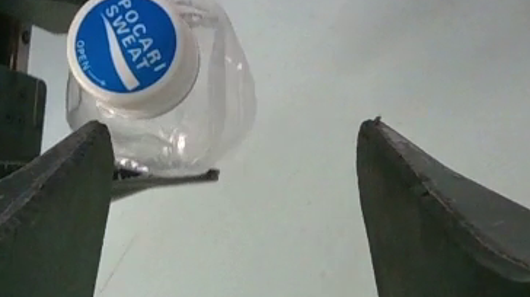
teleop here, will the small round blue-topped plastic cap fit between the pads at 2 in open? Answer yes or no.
yes
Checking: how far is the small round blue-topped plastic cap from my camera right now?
That's 5.8 in.
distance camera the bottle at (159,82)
Its depth is about 5.7 in.
